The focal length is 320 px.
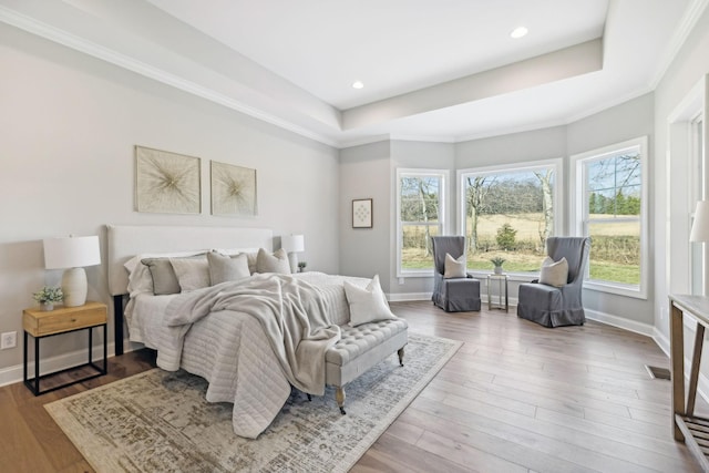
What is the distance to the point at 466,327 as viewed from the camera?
161 inches

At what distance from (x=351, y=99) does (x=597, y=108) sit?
339 centimetres

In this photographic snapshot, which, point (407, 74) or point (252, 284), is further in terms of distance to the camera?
point (407, 74)

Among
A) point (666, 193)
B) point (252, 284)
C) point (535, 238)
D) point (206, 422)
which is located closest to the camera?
point (206, 422)

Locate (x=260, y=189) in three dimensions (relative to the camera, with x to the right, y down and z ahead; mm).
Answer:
(-1357, -675, 4645)

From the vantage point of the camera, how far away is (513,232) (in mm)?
5484

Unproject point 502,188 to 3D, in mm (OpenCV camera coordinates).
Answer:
(2559, -824, 5543)

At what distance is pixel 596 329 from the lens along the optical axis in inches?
158

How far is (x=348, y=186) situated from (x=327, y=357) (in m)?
4.33

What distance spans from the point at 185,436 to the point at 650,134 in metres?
5.36

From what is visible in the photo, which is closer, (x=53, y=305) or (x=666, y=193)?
(x=53, y=305)

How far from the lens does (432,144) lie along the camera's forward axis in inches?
227

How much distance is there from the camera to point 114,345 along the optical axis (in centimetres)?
313

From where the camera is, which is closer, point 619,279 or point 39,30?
point 39,30

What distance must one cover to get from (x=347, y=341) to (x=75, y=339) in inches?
99.2

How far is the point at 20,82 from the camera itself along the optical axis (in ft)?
8.48

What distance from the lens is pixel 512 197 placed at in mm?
5473

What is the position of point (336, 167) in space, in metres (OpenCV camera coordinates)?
(-0.35, -1.31, 6.12)

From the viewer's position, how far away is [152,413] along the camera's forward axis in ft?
6.99

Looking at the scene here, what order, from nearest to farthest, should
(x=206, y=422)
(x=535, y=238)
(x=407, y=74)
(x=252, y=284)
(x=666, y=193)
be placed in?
(x=206, y=422) < (x=252, y=284) < (x=666, y=193) < (x=407, y=74) < (x=535, y=238)

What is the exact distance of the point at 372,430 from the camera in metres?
1.95

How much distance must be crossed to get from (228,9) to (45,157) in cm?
204

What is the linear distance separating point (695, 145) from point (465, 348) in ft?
9.34
